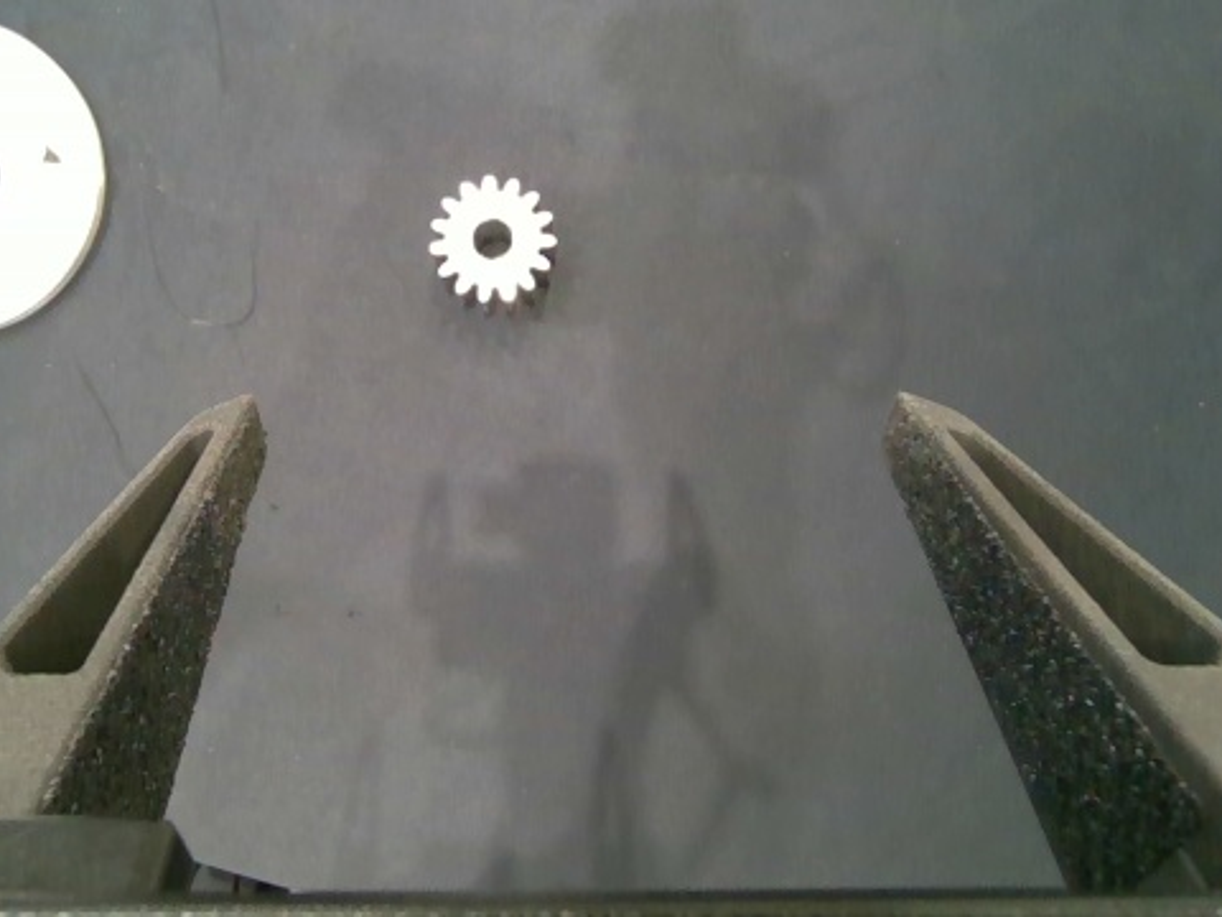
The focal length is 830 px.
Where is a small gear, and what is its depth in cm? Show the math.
Position in the image: (495, 240)
Edge pixels: (434, 243), (556, 243)
Apparent size = 556 - 434 = 122 px
Physical size: about 4.8 cm
Depth = focal length * physical size / apparent size = 830 * 4.8 / 122 = 32.7 cm
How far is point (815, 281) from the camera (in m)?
0.350
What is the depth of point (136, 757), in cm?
8.2
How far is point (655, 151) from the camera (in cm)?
35.3
